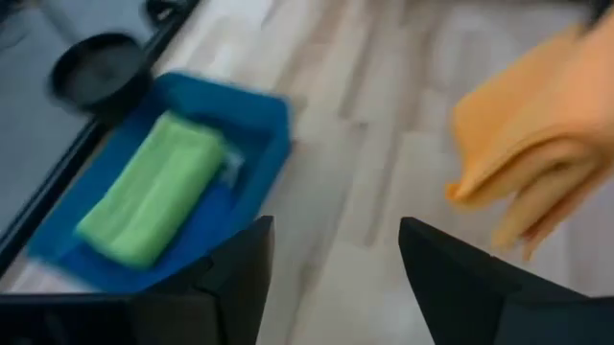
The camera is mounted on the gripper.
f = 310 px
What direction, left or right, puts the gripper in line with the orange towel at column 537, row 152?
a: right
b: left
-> a
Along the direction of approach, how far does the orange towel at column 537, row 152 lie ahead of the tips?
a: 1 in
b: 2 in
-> a
